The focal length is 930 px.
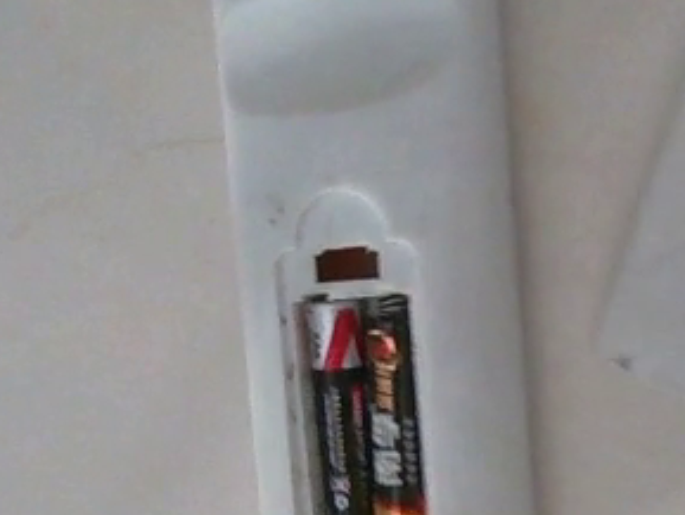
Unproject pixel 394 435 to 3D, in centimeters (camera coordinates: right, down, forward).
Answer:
(0.9, 2.9, 15.0)

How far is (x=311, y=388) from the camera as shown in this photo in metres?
0.158

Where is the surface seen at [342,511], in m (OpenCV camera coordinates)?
(0.000, 0.043, 0.155)

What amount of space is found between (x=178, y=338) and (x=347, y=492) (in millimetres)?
55

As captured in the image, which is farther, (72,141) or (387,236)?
(72,141)

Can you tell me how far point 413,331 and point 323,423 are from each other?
0.076ft

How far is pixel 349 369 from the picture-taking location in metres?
0.154

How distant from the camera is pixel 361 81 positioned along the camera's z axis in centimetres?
15.2

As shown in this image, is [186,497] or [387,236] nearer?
[387,236]

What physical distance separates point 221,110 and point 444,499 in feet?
0.282

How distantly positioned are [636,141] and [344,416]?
2.62 inches

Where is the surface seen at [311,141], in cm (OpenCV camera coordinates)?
(-0.5, -1.9, 15.7)

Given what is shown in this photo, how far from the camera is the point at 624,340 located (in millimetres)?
152

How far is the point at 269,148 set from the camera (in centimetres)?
16.3

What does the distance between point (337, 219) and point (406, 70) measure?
0.085 feet

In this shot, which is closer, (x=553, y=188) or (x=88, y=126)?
(x=553, y=188)

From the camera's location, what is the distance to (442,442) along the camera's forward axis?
147 mm

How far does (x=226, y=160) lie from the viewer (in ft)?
0.606

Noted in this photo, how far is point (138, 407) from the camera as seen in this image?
0.644 feet

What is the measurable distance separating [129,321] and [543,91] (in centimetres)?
9.6

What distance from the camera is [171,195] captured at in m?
0.190
